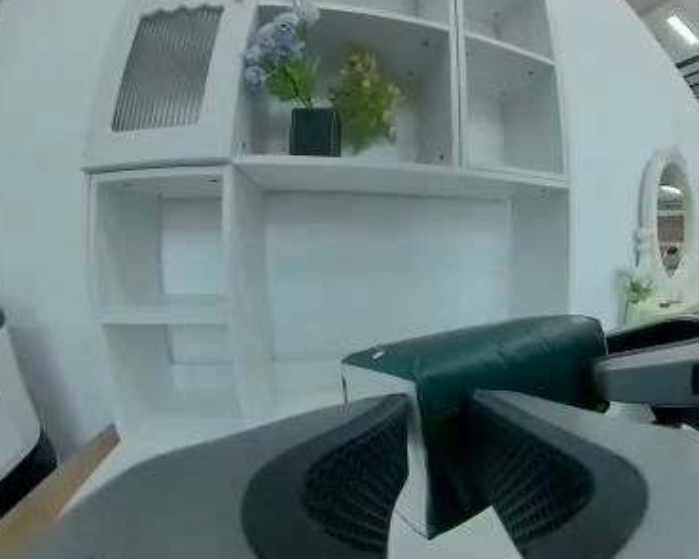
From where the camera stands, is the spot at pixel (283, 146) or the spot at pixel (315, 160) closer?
the spot at pixel (315, 160)
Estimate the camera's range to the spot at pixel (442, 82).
50.6 centimetres
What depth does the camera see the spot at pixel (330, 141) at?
52.2 centimetres
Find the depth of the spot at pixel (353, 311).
74.4 centimetres
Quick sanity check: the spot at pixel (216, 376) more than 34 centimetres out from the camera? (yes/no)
yes
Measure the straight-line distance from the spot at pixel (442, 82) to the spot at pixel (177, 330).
85.8 centimetres
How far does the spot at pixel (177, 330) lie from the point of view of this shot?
71.8 centimetres
